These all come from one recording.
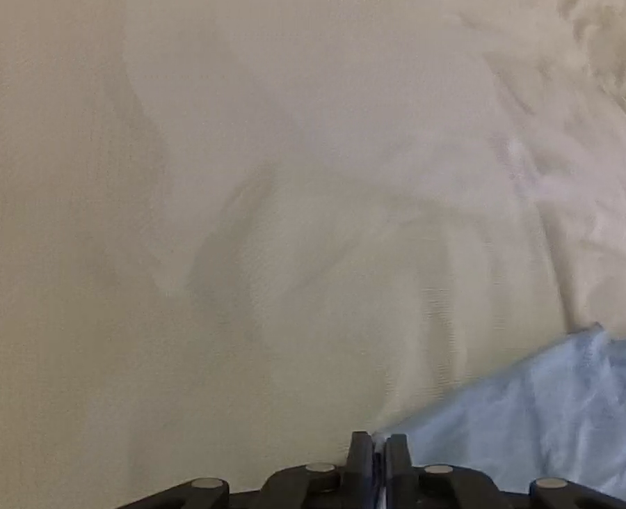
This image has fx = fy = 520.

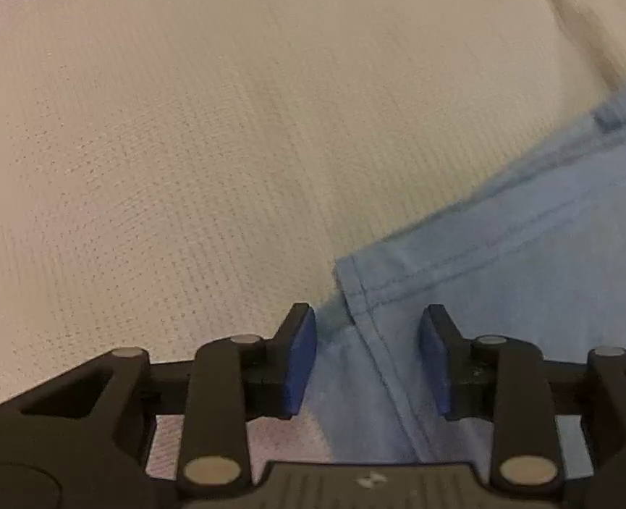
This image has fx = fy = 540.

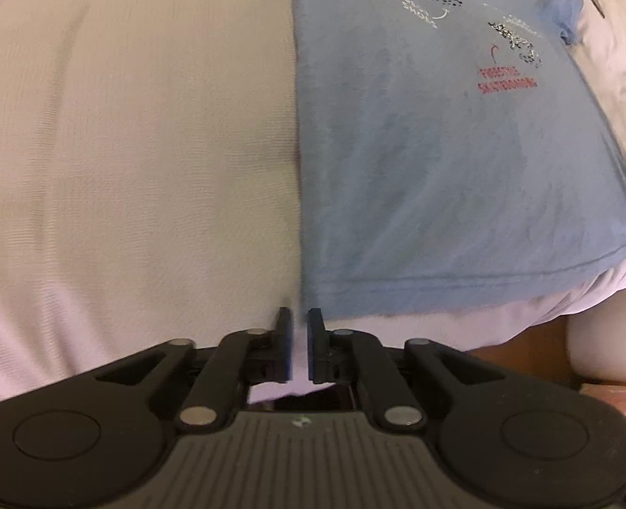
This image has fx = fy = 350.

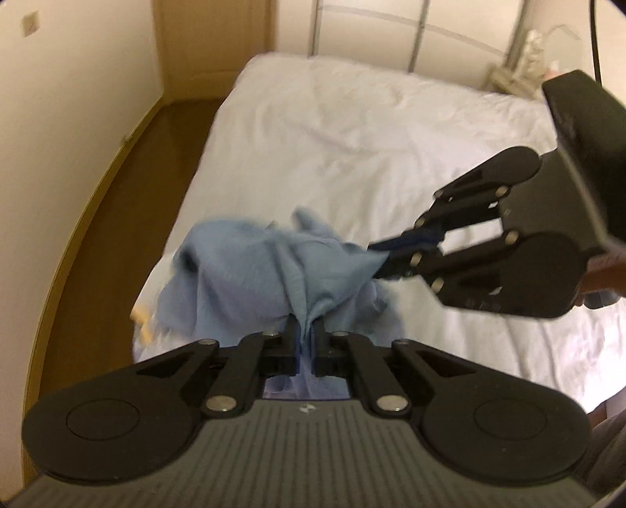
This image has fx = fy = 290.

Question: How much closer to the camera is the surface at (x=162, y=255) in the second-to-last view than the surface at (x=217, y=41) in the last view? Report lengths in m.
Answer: 1.500 m

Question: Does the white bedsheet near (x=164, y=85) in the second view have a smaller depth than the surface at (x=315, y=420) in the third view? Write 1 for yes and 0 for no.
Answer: 0

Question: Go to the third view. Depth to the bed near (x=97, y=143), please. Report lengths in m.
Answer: 0.157 m

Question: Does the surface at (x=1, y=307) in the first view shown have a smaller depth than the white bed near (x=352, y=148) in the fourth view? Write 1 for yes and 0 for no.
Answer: 1

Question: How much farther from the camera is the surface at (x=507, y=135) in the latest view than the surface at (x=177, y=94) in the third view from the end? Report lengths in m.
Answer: 0.697 m

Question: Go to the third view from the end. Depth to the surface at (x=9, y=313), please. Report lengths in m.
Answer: 0.182 m

